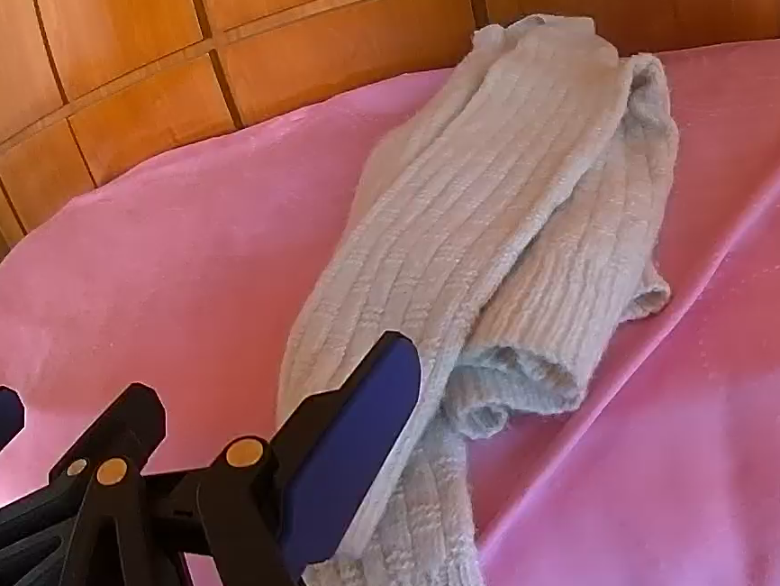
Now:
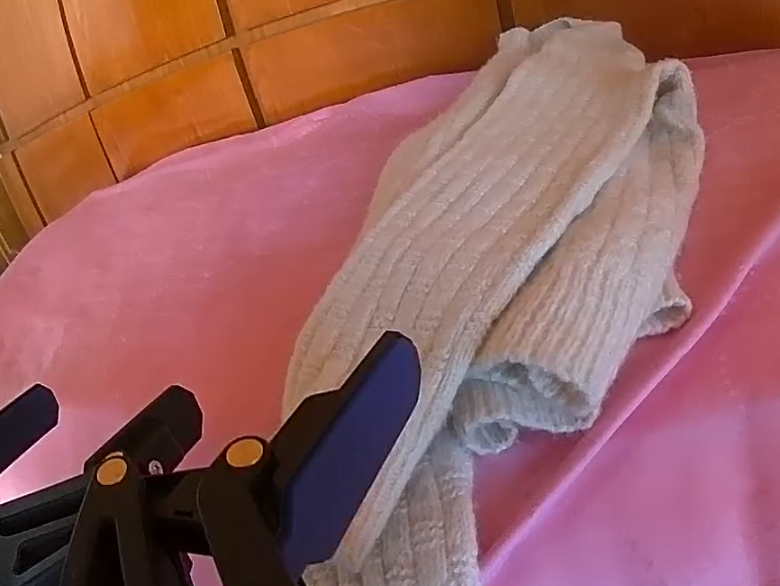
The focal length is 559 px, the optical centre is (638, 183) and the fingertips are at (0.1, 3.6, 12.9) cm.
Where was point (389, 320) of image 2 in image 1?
[378, 314]
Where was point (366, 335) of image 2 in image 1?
[356, 331]
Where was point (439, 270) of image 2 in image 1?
[425, 264]
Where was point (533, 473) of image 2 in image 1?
[524, 455]
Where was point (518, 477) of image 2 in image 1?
[510, 458]
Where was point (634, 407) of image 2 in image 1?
[618, 389]
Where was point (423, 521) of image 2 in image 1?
[420, 505]
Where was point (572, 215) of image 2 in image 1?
[552, 208]
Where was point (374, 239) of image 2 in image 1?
[359, 237]
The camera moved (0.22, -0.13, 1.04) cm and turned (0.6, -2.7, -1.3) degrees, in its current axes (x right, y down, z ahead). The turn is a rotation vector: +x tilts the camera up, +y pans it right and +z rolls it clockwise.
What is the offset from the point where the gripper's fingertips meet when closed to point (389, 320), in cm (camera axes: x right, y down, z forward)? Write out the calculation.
In image 1: (378, 314)
Lens distortion: too large to triangulate
Estimated depth ≈ 24.4 cm
Right of the camera ≈ -12.0 cm
Down from the camera ≈ 6.6 cm
From the fingertips = (right, down, depth) − fingertips = (-12.0, 6.6, 24.4) − (0.1, 3.6, 12.9) = (-12.1, 3.0, 11.5) cm
Is that point where the fingertips would close? no
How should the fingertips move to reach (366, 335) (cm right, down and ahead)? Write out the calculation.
In image 1: (356, 331)
Lens distortion: too large to triangulate
Estimated depth ≈ 23.9 cm
Right of the camera ≈ -13.1 cm
Down from the camera ≈ 7.3 cm
From the fingertips = (right, down, depth) − fingertips = (-13.1, 7.3, 23.9) − (0.1, 3.6, 12.9) = (-13.2, 3.7, 11.0) cm
Is that point where the fingertips would close? no
